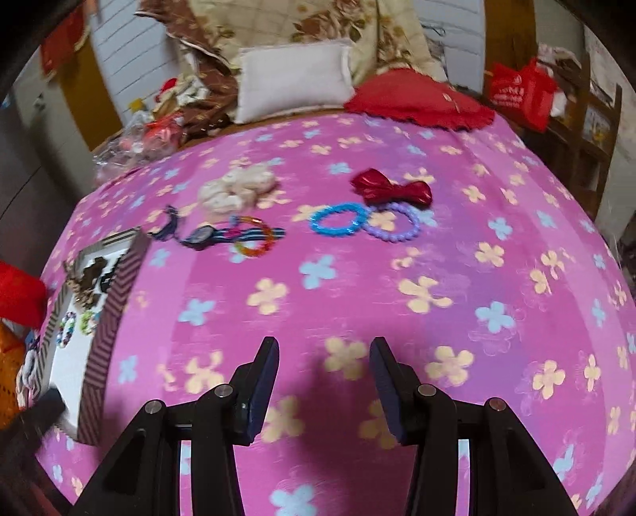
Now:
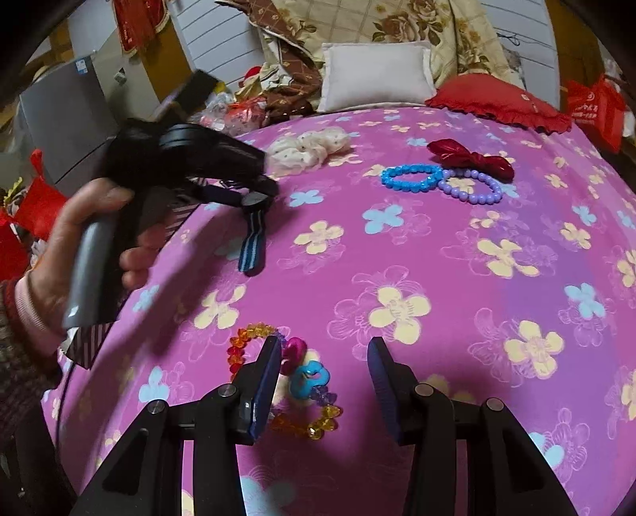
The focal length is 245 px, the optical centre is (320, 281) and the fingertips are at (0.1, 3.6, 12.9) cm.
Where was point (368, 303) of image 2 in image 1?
[321, 354]
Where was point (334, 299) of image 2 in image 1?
[295, 353]
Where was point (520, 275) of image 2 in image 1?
[436, 308]
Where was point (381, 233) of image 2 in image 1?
[319, 287]
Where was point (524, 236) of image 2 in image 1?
[440, 269]
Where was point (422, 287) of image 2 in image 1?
[359, 334]
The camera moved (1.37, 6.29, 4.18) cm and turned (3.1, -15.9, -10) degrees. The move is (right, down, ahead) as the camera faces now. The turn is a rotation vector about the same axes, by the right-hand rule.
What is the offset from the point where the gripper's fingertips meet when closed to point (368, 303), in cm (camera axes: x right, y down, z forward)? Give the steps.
Match in image 1: (321, 354)
Lens distortion: small
Corrected for the turn = (321, 354) rotated by (-3.1, 15.9, 10) degrees = (376, 377)
Disparity in y = 377 - 303 = 74 px
Pixels from centre = 377 - 281 = 96 px
Depth = (focal length * move down - pixels from centre * move ahead) / disparity = (245 * 6.29 - 96 * 4.18) / 74 = (1541.05 - 401.28) / 74 = 1139.77 / 74 = 15.4 cm
Right of the camera = (x - centre x) * depth / focal length = (368 - 320) * 15.4 / 245 = 3.0 cm
Down from the camera = (y - centre y) * depth / focal length = (303 - 281) * 15.4 / 245 = 1.4 cm
Offset = (right, down, depth) - fingertips = (3.0, 1.4, 15.4) - (0.1, 3.6, 12.9) = (2.9, -2.2, 2.5) cm
If I closed now, would that point be between the fingertips? no
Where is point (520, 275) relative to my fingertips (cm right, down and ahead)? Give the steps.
Match in image 1: (436, 308)
Lens distortion: too large to triangulate
Estimated depth ~ 13.0 cm
Right of the camera ~ 14.1 cm
Down from the camera ~ -0.4 cm
Offset = (right, down, depth) - fingertips = (14.1, -0.4, 13.0) - (0.1, 3.6, 12.9) = (14.0, -4.0, 0.1) cm
If I closed now, would that point be between the fingertips? no
